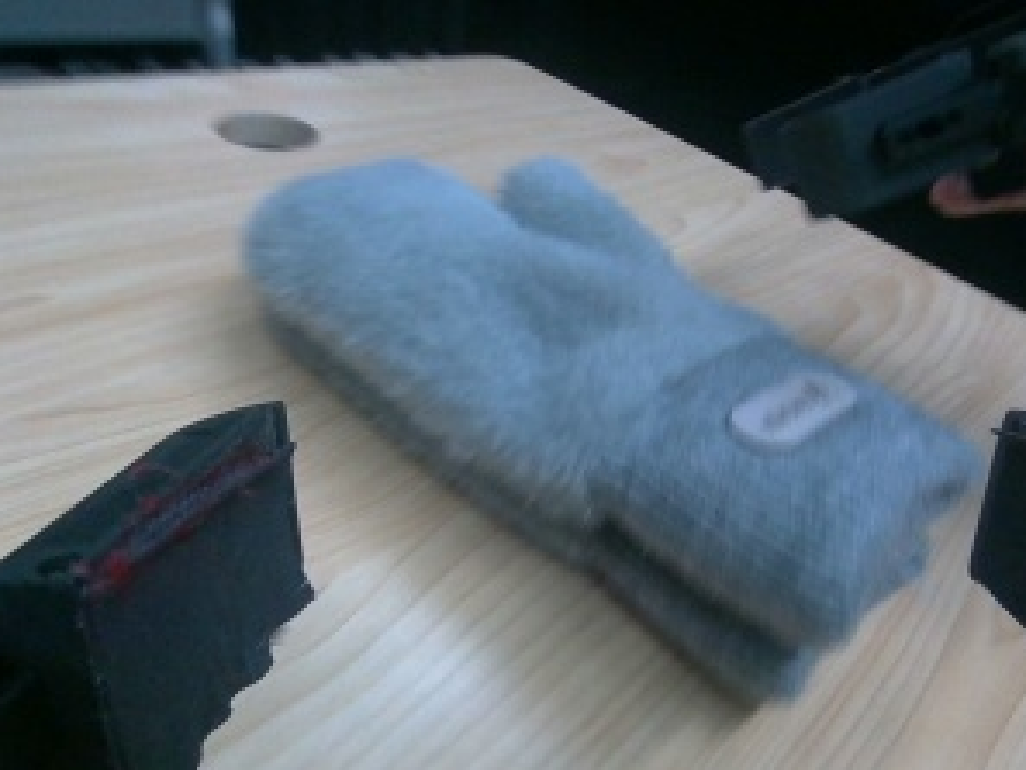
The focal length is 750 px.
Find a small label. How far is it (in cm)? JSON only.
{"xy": [789, 409], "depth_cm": 16.8}
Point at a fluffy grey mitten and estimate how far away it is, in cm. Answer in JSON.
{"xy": [706, 464], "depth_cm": 16.1}
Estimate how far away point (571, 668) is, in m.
0.181
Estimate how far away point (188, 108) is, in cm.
38.5
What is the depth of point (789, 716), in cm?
18.3
